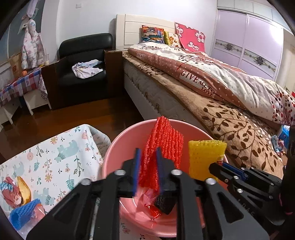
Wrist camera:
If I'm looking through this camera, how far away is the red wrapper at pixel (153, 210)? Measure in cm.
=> Roughly 25.5 cm.
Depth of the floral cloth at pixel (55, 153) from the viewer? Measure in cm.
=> Roughly 17.9 cm.
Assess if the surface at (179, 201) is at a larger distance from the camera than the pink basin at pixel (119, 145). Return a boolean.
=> false
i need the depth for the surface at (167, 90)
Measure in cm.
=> Estimated at 50.4 cm.
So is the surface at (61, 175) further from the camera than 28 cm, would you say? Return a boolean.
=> false
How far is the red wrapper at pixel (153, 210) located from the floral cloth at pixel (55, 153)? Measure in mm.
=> Straight line: 296 mm.
